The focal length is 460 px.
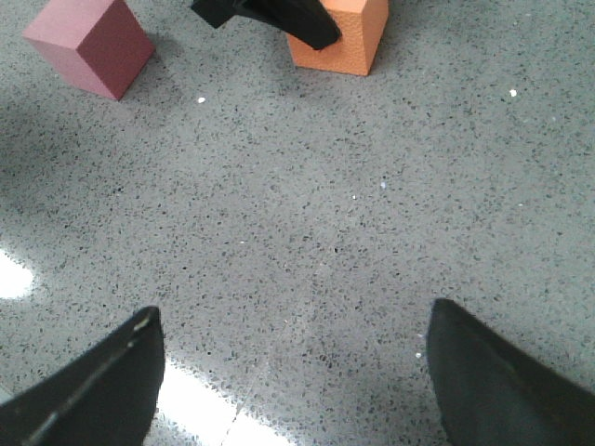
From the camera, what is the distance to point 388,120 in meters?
0.33

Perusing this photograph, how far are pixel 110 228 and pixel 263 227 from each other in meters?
0.12

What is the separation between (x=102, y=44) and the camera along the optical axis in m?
0.35

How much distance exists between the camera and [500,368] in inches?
3.24

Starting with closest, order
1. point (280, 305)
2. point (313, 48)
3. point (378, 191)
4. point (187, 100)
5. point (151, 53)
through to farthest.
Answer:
point (280, 305) → point (378, 191) → point (313, 48) → point (187, 100) → point (151, 53)

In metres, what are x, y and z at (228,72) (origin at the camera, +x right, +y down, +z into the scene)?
(-0.055, -0.116, 0.378)

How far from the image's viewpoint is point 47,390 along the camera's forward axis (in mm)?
77

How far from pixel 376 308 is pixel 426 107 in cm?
15.0

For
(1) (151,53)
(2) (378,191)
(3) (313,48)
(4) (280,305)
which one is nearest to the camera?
(4) (280,305)

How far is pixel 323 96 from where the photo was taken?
1.147ft

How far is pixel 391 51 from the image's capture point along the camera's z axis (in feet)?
1.17

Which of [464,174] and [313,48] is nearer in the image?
[464,174]

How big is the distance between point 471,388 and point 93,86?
1.242ft

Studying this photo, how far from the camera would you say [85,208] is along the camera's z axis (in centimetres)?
34.6

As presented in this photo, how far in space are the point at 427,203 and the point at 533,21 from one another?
0.555ft

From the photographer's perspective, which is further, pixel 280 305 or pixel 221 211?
pixel 221 211

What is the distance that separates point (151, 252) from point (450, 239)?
200 millimetres

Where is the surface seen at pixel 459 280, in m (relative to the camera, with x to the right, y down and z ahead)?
(0.098, 0.040, 0.272)

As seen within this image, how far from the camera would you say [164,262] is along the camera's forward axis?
0.31 m

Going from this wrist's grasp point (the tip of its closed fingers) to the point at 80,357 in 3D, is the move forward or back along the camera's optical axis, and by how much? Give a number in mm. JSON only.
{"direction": "back", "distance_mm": 30}

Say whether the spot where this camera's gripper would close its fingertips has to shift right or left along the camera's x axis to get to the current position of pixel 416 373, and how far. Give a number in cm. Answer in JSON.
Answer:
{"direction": "right", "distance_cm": 6.5}

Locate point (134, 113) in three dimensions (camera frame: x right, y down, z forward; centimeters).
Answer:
(-13.1, -8.1, 37.8)

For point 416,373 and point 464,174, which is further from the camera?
point 464,174

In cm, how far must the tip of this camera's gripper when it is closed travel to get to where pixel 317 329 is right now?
16.4

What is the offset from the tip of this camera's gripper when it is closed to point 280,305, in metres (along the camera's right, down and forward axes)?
(-0.012, 0.026, 0.170)

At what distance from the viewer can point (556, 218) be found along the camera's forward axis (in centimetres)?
27.7

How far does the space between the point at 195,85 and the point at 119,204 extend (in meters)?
0.12
